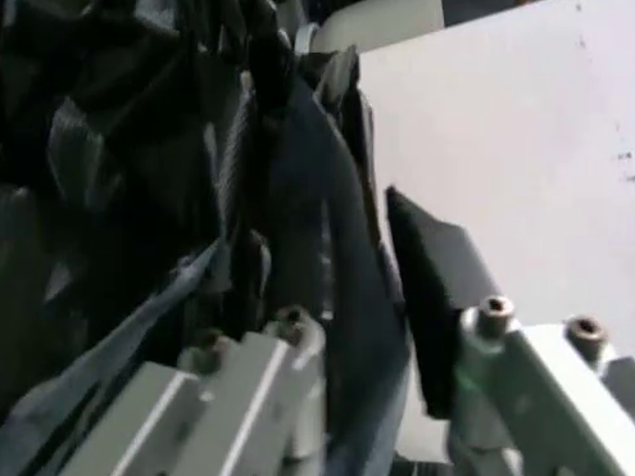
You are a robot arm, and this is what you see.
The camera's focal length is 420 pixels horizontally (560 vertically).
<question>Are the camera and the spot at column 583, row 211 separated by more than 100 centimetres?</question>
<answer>no</answer>
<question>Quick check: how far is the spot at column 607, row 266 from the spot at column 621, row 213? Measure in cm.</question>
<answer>6.5 centimetres</answer>
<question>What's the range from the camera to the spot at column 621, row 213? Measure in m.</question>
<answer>0.541 metres</answer>
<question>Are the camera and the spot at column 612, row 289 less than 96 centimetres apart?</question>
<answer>yes</answer>
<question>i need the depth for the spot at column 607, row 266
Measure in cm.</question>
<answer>51.9 centimetres</answer>
